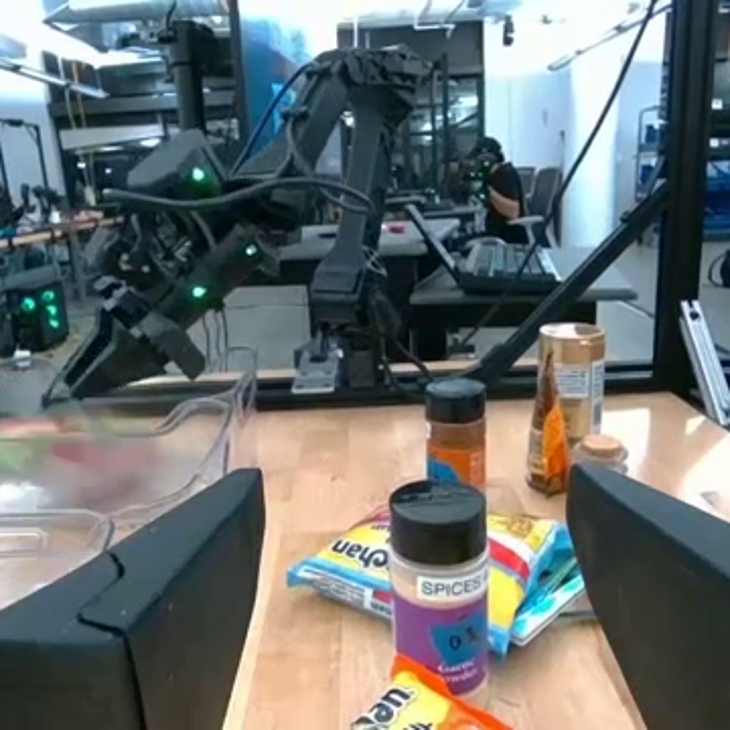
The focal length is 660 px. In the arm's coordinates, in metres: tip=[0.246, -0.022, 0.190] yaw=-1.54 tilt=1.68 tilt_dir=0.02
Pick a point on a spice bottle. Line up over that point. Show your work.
Spice bottle: at (436, 507)
Spot straight below the gripper: below the picture
Gap right in the picture: about 0.024 m
Gap up in the picture: about 0.168 m
Picture right, in the arm's axes = (cos(yaw), sin(yaw)) = (cos(-1.54), sin(-1.54)) = (0.031, -1.000)
Picture up, in the arm's axes = (-sin(yaw), cos(yaw)) = (1.000, 0.031)
Move = gap right * picture right + gap up * picture up = 0.024 * (0.031, -1.000) + 0.168 * (1.000, 0.031) = (0.169, -0.019) m
New position = tip + move = (0.246, -0.022) + (0.169, -0.019) = (0.415, -0.041) m
Distance to move = sqrt(0.169^2 + (-0.019)^2) = 0.170 m
Lined up before moving (within 0.02 m)? 0.170 >= 0.02, so no
